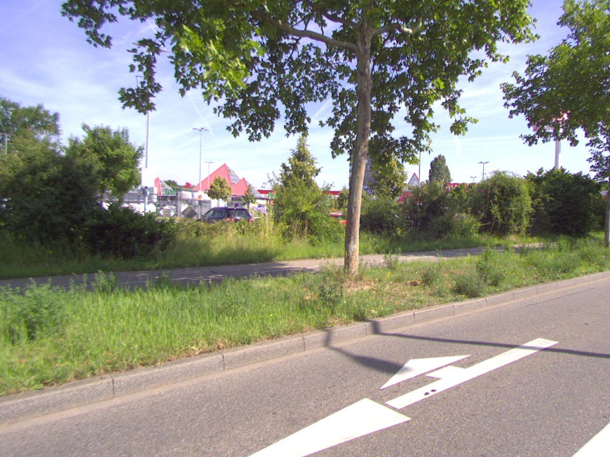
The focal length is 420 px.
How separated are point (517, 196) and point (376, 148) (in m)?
17.1

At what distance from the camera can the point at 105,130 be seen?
31734mm

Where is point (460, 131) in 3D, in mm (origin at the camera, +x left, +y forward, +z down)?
(-3713, 9756, -2217)

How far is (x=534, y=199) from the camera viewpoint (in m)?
27.0

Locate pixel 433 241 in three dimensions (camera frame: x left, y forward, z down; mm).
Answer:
(-6317, 20193, 600)

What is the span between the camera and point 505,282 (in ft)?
27.6

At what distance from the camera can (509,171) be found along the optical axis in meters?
24.8

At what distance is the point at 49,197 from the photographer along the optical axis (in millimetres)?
11834

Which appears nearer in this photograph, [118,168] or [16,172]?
[16,172]

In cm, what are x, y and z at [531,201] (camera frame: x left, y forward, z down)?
(-1322, 2365, -154)

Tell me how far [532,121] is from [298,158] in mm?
13368

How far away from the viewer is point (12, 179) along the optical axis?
11.8m

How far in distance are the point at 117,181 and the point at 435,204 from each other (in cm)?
2362

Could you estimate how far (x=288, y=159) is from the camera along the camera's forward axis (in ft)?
84.0

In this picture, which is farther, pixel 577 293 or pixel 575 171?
pixel 575 171

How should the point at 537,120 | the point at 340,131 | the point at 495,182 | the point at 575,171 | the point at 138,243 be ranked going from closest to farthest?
the point at 340,131 → the point at 138,243 → the point at 537,120 → the point at 495,182 → the point at 575,171

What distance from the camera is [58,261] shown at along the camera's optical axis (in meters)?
11.4

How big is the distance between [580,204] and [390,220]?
752 inches

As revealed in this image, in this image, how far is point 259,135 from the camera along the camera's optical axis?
35.6ft

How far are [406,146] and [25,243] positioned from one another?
33.1ft

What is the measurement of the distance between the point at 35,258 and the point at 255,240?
21.1 feet

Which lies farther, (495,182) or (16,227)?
(495,182)

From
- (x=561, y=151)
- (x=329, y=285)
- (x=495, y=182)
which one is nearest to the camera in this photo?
(x=329, y=285)
